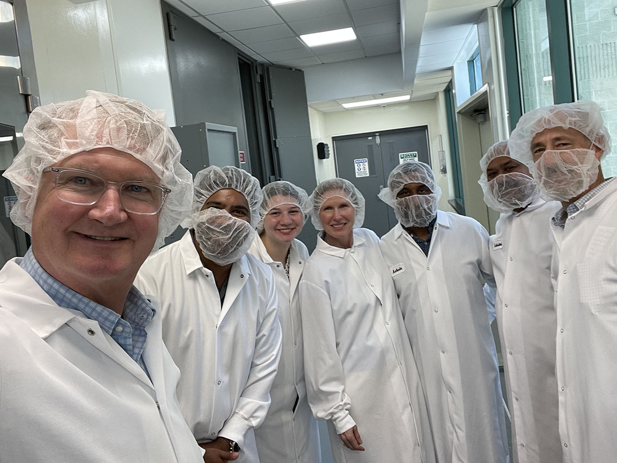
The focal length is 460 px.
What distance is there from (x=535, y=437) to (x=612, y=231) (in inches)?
39.3

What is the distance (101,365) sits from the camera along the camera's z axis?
0.86 m

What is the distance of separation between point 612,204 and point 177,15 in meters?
3.52

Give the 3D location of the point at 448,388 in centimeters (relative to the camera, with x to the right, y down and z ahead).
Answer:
(65, 72, 214)

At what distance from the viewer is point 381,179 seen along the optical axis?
28.4 feet

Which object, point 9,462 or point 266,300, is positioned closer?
point 9,462

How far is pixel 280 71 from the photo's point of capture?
616 centimetres

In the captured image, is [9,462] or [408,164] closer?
[9,462]

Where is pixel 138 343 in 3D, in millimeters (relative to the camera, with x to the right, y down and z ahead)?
(-385, 254, 1048)

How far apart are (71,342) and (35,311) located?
8 centimetres

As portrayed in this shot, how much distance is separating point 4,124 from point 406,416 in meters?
1.88

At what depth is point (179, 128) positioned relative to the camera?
298 cm

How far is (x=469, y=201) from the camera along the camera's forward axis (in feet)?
16.6

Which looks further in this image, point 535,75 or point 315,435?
point 535,75

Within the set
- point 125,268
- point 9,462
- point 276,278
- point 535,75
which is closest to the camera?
point 9,462

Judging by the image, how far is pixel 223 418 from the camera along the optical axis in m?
1.60

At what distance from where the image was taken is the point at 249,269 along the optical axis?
1.83m

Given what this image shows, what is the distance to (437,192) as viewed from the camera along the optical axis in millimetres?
2385

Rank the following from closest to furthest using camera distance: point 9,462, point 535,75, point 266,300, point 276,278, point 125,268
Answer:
point 9,462, point 125,268, point 266,300, point 276,278, point 535,75

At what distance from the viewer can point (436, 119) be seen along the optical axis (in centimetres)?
845

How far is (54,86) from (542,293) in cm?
238

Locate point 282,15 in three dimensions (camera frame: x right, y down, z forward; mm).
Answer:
(-242, -2010, 4316)

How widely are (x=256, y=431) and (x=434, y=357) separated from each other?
877 millimetres
